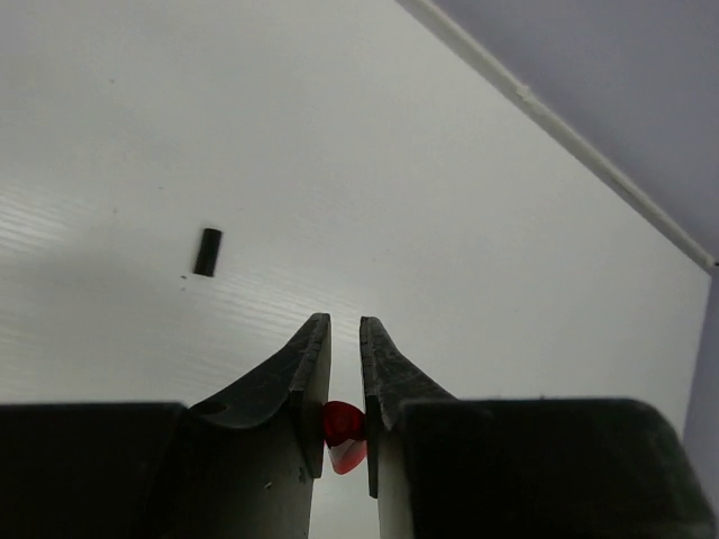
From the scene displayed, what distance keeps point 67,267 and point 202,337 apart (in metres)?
0.09

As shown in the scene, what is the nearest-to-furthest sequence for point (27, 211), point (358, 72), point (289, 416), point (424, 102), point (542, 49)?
1. point (289, 416)
2. point (27, 211)
3. point (358, 72)
4. point (424, 102)
5. point (542, 49)

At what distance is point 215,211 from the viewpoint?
28.3 centimetres

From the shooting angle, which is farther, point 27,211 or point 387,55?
point 387,55

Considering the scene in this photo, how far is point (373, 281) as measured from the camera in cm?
35.2

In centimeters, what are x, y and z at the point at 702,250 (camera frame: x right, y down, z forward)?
(54.3, -4.0, 69.4)

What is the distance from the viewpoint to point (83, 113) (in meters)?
0.24

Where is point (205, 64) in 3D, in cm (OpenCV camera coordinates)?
(-10.0, -13.4, 27.7)

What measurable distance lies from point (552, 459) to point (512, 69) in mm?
479

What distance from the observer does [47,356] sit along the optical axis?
0.777ft

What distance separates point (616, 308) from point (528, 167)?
0.24 metres

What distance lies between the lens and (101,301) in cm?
25.0

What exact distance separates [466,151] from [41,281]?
1.114ft

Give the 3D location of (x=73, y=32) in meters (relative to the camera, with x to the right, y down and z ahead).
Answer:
(-0.159, -0.134, 0.239)

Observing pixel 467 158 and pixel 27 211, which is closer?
pixel 27 211

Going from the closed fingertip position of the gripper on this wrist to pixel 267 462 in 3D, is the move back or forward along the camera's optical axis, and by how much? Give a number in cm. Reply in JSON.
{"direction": "back", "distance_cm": 9.2}

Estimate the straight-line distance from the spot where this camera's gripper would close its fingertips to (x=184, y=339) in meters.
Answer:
0.17

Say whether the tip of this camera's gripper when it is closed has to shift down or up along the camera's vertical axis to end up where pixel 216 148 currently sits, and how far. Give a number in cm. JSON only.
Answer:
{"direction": "up", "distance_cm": 9.8}

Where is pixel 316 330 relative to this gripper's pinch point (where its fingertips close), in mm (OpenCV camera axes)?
(-7, -1, -24)

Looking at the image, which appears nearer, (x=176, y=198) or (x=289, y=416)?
(x=289, y=416)

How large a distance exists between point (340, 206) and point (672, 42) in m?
0.30

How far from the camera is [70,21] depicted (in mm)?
238

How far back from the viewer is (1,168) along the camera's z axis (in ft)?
0.73

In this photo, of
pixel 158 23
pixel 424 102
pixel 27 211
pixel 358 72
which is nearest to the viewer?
pixel 27 211

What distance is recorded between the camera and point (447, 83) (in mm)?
390

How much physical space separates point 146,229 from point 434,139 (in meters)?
0.24

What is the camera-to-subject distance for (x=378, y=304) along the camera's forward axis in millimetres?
355
